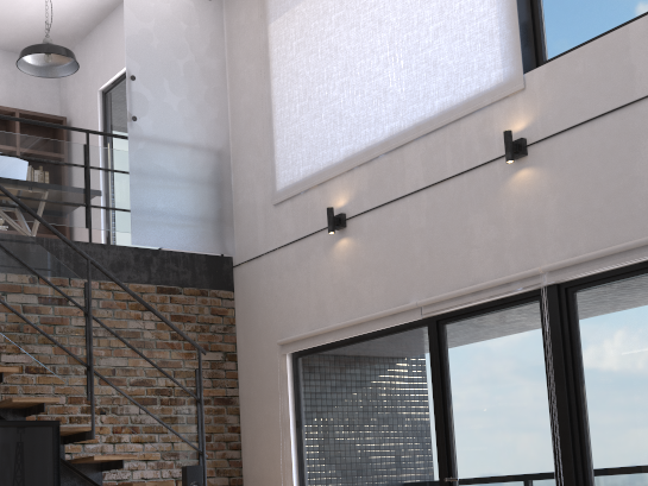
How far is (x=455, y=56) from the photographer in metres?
6.72

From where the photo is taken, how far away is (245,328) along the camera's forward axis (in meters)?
8.43

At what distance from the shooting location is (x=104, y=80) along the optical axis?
36.4ft

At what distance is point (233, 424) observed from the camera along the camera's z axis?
8328mm

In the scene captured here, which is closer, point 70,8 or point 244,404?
point 244,404

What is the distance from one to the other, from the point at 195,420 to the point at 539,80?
3.11 meters

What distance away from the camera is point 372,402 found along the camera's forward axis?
7.16 m

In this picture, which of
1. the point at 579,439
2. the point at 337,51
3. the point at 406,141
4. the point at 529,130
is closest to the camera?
the point at 579,439

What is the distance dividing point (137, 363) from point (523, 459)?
2578mm

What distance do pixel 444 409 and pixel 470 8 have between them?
2.48 meters

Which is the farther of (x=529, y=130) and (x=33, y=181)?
(x=33, y=181)

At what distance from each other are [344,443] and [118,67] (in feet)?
17.1

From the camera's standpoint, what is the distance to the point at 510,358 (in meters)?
6.20

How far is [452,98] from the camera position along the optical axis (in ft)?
22.0

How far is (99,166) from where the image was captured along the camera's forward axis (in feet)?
27.1

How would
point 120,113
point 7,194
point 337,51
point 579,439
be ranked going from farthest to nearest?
point 120,113
point 337,51
point 7,194
point 579,439

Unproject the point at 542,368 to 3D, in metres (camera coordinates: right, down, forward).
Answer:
(1.25, 0.72, 5.99)

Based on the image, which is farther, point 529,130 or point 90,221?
point 90,221

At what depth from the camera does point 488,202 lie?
20.9 feet

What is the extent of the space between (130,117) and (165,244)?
3.38ft

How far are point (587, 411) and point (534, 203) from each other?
1.22m

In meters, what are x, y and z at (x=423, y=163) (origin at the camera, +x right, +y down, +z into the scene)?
(0.64, -0.51, 6.88)

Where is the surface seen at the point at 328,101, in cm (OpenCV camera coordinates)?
(3, -102, 778)
